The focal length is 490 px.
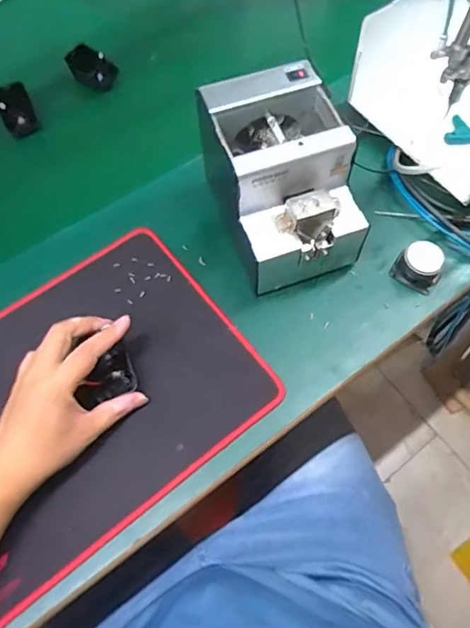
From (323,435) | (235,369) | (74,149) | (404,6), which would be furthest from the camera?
(74,149)

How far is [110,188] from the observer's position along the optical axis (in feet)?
2.814

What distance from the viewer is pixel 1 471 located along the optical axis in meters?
0.419

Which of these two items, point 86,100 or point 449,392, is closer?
point 86,100

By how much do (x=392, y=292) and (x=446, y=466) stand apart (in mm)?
778

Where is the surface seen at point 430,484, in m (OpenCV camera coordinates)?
(0.456, 0.396, 1.154)

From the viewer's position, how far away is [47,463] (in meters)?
0.432

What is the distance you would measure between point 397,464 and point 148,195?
35.22 inches

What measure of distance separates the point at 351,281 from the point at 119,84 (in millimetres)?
487

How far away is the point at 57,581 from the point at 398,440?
944 mm

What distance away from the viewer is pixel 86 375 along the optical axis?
0.447 m

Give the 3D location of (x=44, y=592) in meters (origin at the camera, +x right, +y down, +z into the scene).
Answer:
(-0.158, 0.230, 0.427)

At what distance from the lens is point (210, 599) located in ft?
1.432

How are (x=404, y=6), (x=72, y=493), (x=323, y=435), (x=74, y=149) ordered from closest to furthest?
(x=72, y=493) → (x=404, y=6) → (x=323, y=435) → (x=74, y=149)

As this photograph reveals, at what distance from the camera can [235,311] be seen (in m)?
0.557

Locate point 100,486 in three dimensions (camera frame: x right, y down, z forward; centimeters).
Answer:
(-12.4, 15.9, 46.9)

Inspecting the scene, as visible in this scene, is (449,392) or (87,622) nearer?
(87,622)

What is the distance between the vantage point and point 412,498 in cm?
115.5

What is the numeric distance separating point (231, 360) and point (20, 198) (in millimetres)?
459

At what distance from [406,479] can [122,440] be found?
89.1cm

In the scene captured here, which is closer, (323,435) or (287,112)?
(287,112)

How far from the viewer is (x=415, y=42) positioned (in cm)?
58.5

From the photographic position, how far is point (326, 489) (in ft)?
2.056
